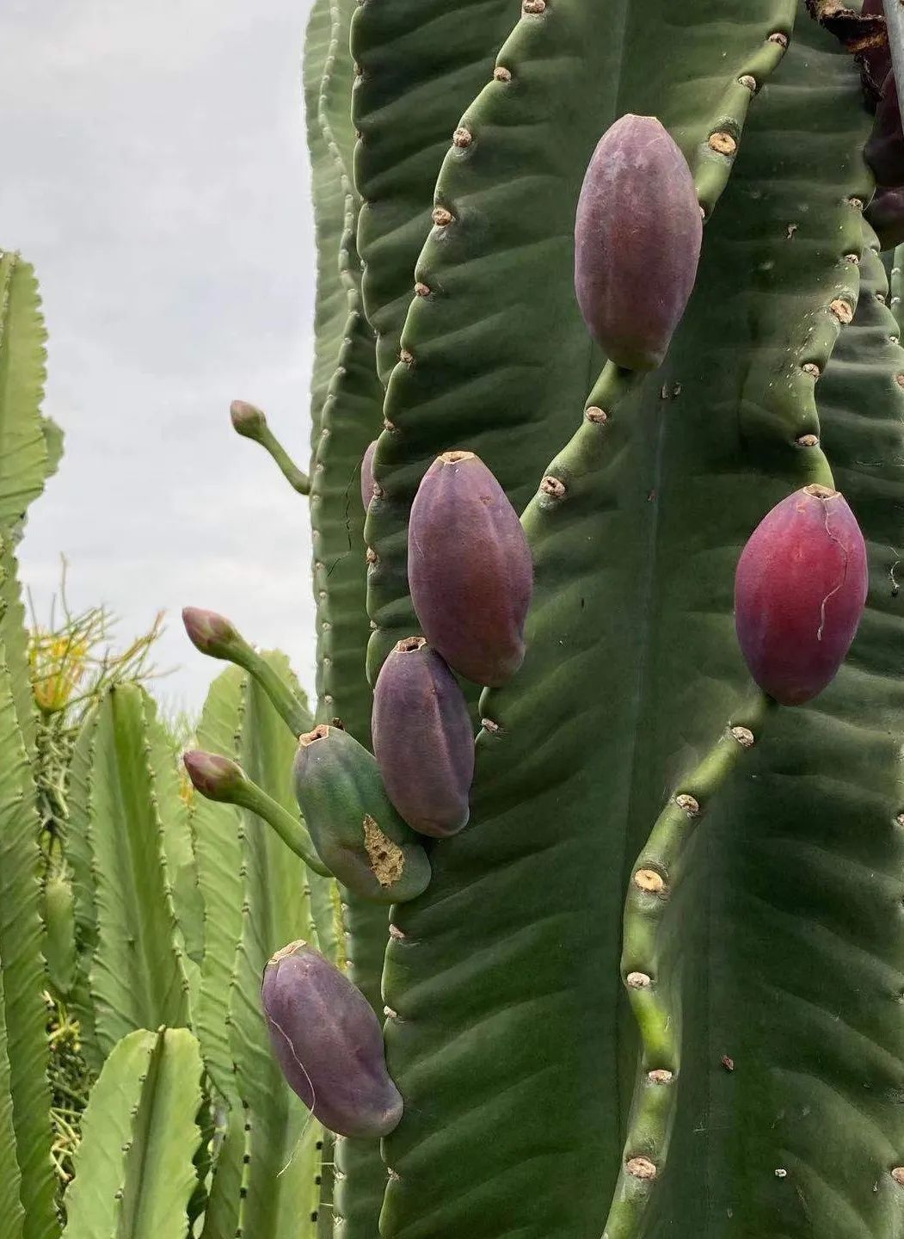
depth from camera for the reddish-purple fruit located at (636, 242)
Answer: 0.588 meters.
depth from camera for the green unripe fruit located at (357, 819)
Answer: 0.622 meters.
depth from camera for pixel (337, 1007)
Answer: 0.624 meters.
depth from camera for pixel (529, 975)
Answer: 0.659 meters.
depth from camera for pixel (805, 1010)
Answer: 0.646 meters.
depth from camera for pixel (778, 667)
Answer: 0.587 meters.
